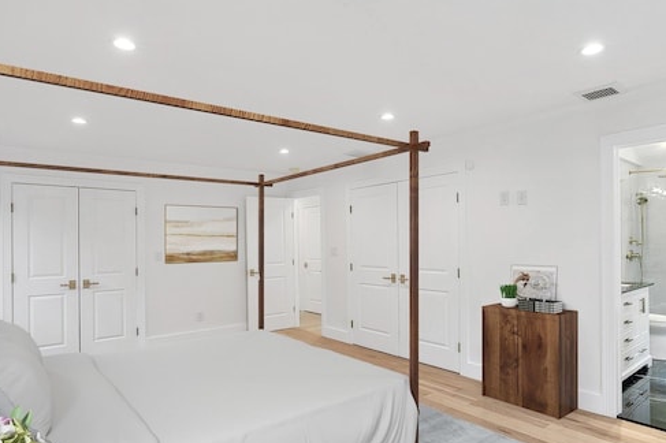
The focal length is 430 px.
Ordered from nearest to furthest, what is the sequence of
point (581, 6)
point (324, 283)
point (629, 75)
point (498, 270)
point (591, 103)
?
point (581, 6) < point (629, 75) < point (591, 103) < point (498, 270) < point (324, 283)

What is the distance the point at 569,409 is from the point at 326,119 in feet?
10.1

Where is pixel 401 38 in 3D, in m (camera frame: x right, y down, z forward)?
(0.36, -0.95, 2.22)

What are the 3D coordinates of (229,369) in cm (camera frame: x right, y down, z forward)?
(-61, 87, 250)

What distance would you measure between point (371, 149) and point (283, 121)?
310 centimetres

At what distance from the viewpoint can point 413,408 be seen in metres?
2.28

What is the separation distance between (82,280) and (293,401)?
13.4 ft

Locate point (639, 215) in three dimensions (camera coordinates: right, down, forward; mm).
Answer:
(4206, -83, 5730)

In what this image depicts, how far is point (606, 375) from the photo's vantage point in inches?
125

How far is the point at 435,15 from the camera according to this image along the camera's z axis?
1.98m

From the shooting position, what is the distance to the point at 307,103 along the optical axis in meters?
3.26

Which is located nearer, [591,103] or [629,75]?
[629,75]

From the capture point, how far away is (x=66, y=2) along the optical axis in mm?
1864

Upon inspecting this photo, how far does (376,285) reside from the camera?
17.1 ft

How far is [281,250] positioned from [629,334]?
448 cm

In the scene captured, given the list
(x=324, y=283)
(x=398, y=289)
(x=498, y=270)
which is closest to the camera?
(x=498, y=270)

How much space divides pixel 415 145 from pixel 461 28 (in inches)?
24.4

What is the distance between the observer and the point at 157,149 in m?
4.83

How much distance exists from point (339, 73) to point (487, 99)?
1227 mm

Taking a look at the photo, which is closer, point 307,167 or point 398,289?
point 398,289

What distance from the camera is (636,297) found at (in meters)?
4.08

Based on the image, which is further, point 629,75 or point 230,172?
point 230,172

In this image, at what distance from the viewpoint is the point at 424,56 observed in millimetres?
2439
